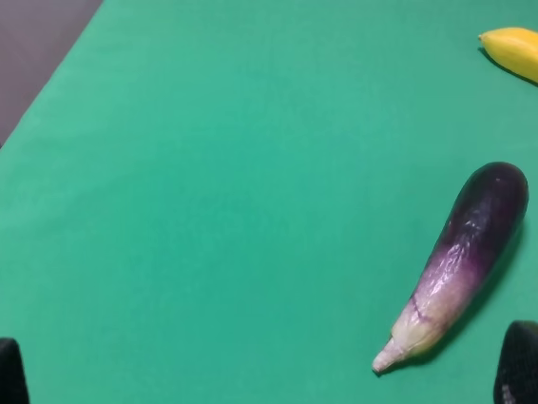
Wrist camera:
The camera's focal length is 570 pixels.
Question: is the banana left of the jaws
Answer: Nope.

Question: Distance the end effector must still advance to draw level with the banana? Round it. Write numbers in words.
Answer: Thirty-nine centimetres.

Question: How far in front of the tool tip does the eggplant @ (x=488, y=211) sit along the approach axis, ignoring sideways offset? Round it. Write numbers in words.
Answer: Twenty-three centimetres.

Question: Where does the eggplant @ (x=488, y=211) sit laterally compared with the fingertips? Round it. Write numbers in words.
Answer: Fifteen centimetres to the right.

